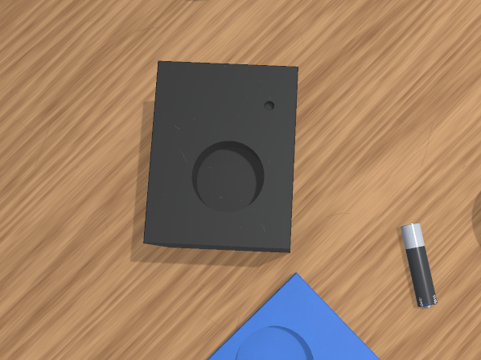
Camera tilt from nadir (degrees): 10
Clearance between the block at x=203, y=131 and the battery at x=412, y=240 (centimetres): 6.0
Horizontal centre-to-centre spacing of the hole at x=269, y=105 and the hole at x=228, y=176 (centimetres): 3.8
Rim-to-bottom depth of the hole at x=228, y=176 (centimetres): 1.4
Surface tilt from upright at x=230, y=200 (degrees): 90
